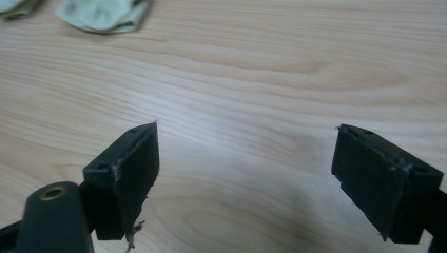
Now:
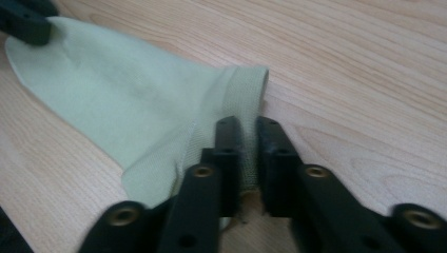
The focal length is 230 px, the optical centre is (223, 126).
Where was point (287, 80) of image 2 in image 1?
[60, 129]
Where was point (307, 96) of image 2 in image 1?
[72, 138]
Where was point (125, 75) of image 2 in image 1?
out of view
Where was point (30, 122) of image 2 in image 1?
out of view
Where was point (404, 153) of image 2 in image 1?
hidden
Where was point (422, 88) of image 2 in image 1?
[155, 108]
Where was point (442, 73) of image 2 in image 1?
[170, 93]
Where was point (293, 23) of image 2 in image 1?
[76, 79]
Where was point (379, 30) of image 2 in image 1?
[136, 69]
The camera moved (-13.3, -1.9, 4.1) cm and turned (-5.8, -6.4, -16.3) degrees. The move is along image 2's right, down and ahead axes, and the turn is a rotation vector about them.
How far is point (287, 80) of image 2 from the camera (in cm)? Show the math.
Same point in image 1: (60, 129)
Lens distortion: small
Corrected for the turn = (60, 129) rotated by (5.8, 6.4, 16.3) degrees = (102, 67)
Disparity in x = 102 - 287 = -185 px
Pixels from centre = 102 - 223 = -121 px
Depth = (focal length * move right - pixels from centre * move ahead) / disparity = (230 * (-13.3) - (-121) * 4.1) / (-185) = (-3059 - (-496.1)) / (-185) = -2562.9 / (-185) = 13.9 cm
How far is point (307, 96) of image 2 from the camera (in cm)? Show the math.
Same point in image 1: (72, 138)
Lens distortion: small
Corrected for the turn = (72, 138) rotated by (5.8, 6.4, 16.3) degrees = (111, 78)
Disparity in x = 111 - 307 = -196 px
Pixels from centre = 111 - 223 = -112 px
Depth = (focal length * move right - pixels from centre * move ahead) / disparity = (230 * (-13.3) - (-112) * 4.1) / (-196) = (-3059 - (-459.2)) / (-196) = -2599.8 / (-196) = 13.3 cm
